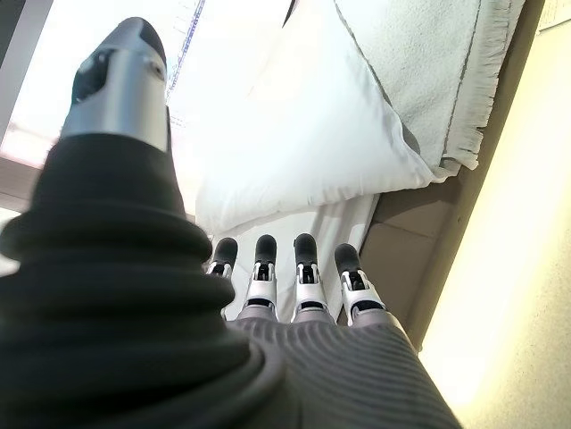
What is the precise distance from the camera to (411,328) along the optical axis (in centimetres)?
56.4

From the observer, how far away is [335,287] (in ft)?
2.285
